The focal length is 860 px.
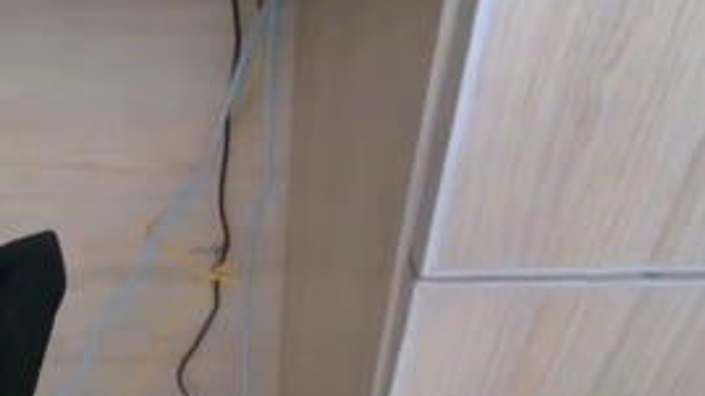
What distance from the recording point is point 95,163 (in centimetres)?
82.8

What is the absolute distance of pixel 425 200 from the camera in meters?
0.343

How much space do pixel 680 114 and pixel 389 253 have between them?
135mm

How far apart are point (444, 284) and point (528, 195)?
6.0 cm

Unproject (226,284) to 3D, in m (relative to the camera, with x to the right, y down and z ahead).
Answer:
(-0.142, 0.101, 0.952)

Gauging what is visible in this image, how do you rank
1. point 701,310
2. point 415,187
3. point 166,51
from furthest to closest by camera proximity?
point 166,51 → point 701,310 → point 415,187

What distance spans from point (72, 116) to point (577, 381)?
1.779 ft

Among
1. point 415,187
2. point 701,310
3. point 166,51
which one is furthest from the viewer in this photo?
point 166,51

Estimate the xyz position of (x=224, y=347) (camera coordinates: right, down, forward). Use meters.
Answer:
(-0.157, 0.185, 1.023)

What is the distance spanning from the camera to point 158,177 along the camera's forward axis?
84.4 cm

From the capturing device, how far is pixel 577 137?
317mm

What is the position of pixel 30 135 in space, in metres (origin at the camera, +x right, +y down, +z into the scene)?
(-0.302, -0.056, 0.799)

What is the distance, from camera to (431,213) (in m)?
0.339

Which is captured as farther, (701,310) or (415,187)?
(701,310)

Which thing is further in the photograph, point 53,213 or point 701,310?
point 53,213

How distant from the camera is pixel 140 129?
80.5 centimetres

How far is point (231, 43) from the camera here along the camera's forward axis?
29.69 inches

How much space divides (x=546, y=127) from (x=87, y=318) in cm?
78.0

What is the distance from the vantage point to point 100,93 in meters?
0.776

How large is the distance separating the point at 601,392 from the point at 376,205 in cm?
15.8

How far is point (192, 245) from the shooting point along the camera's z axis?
0.909 m

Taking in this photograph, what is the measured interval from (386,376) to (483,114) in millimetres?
163
